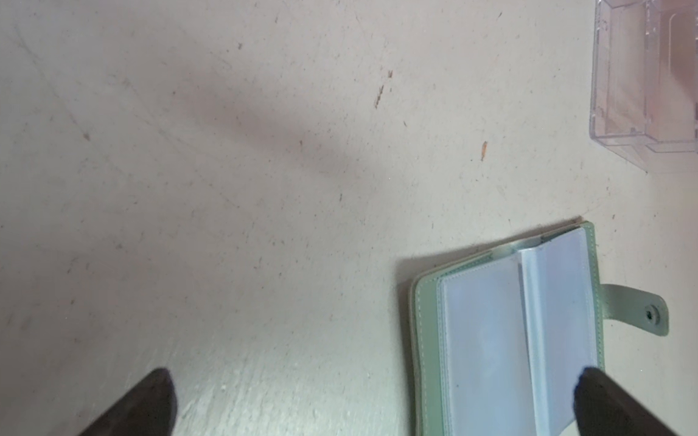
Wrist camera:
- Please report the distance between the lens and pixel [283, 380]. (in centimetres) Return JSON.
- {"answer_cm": 14.7}
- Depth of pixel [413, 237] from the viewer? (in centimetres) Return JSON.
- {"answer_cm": 17.7}
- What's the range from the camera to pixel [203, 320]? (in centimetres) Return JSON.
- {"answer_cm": 13.1}
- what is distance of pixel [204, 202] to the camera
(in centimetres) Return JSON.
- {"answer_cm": 12.9}
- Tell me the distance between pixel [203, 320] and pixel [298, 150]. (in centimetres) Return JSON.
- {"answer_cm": 5.9}
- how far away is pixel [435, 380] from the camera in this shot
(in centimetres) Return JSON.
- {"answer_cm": 17.4}
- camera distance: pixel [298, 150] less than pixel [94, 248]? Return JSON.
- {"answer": false}
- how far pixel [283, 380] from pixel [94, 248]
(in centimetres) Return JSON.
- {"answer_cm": 7.1}
